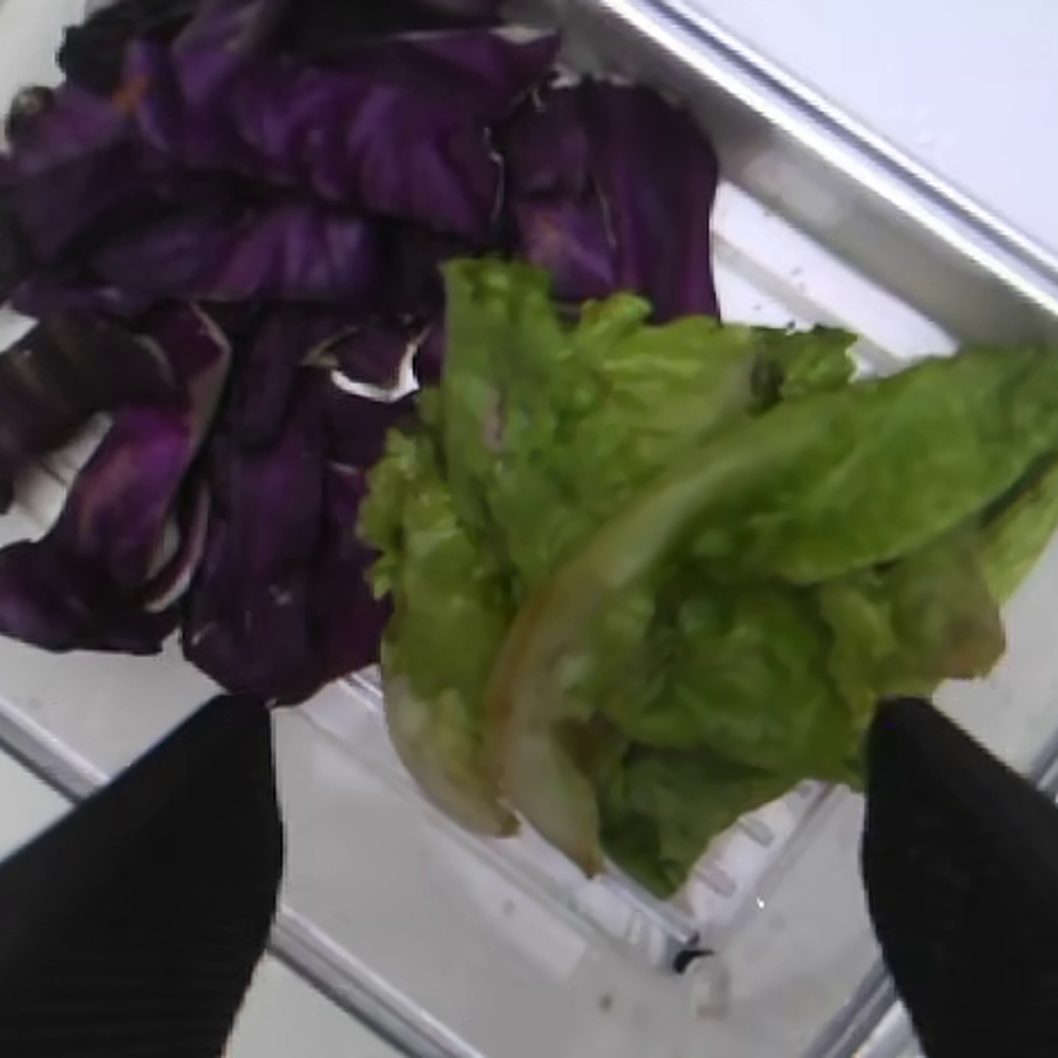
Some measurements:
Operator: Quick check: width of the lettuce at (x=714, y=568) (millimetres)? Return JSON.
Robot: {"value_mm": 100}
Operator: Range to the lettuce at (x=714, y=568) (millimetres)? Return JSON.
Robot: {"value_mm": 166}
